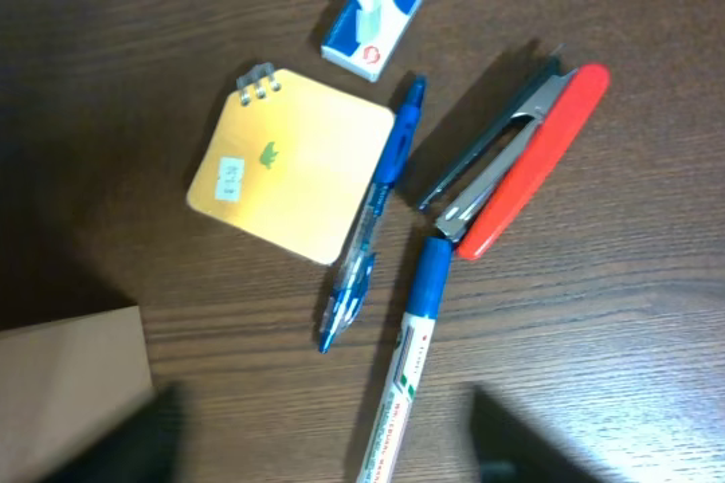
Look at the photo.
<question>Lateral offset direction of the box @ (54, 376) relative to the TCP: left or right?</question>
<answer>Left.</answer>
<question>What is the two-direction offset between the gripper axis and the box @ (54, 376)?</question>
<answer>Left 140 millimetres, down 84 millimetres.</answer>
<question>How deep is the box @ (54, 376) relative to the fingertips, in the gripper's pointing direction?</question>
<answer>99 millimetres.</answer>
